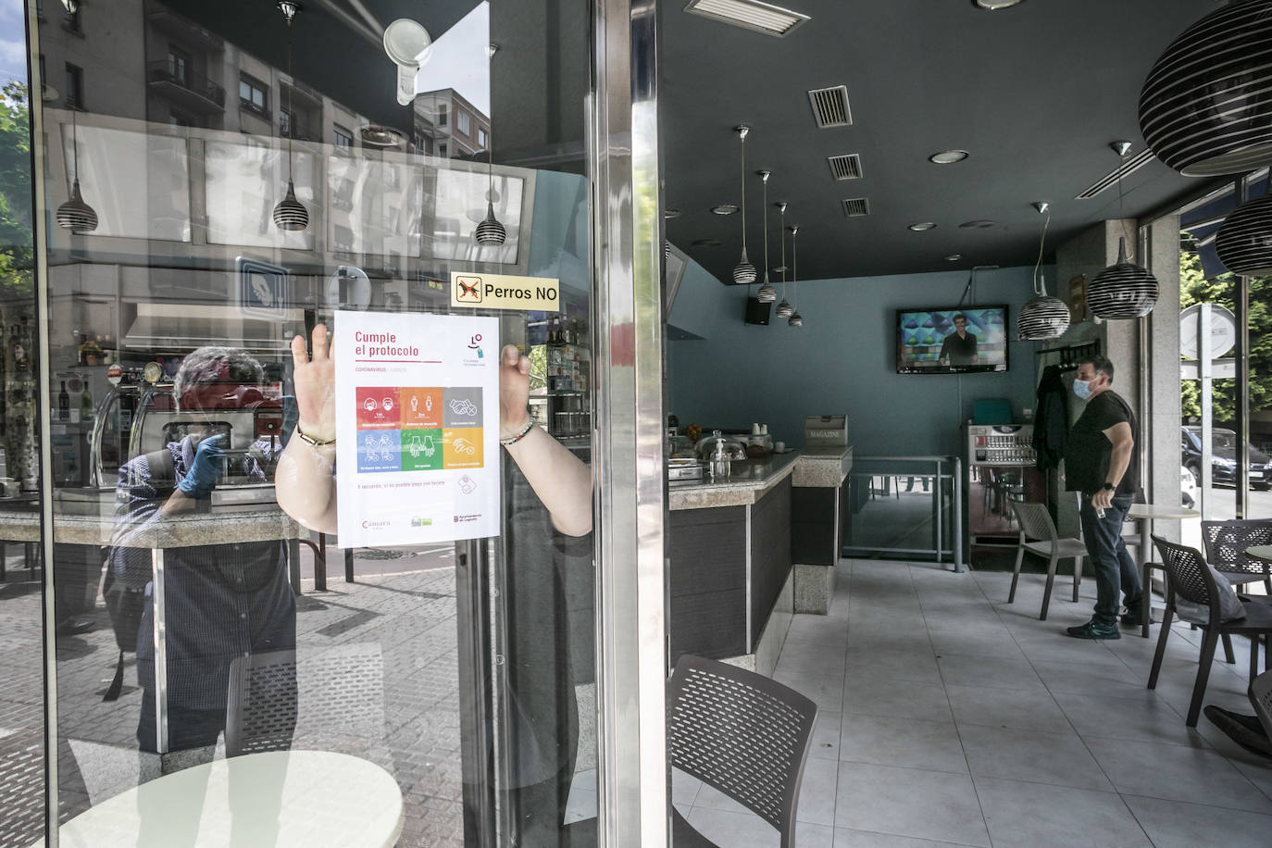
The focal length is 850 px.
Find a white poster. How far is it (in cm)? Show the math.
Location: (416, 428)
Edge pixels: (416, 316), (416, 542)
Size in the image = 542 - 316 = 226 px
Actual size ≈ 37.6 cm
Depth = focal length · actual size / size in the image = 850 · 37.6 / 226 = 141.4 cm
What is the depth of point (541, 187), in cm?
150.9
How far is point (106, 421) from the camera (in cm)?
128.0
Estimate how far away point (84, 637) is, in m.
1.278
